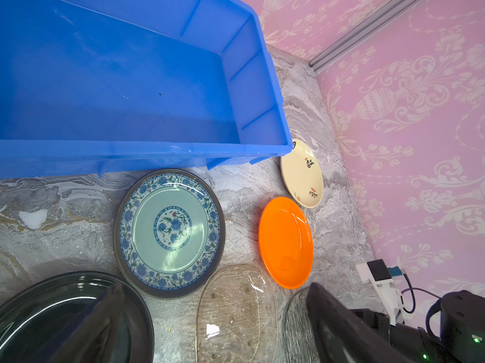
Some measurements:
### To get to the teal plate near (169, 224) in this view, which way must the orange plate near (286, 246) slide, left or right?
left

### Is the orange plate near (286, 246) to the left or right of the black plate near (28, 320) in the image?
right

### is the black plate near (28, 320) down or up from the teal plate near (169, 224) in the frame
down

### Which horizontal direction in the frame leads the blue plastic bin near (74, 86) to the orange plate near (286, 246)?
right

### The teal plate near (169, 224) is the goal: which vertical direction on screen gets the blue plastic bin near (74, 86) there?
down

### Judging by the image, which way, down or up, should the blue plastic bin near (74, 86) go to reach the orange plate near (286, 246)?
down

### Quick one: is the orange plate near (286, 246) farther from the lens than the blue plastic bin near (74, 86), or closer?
farther

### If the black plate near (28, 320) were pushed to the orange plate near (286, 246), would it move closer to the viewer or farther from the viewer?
farther

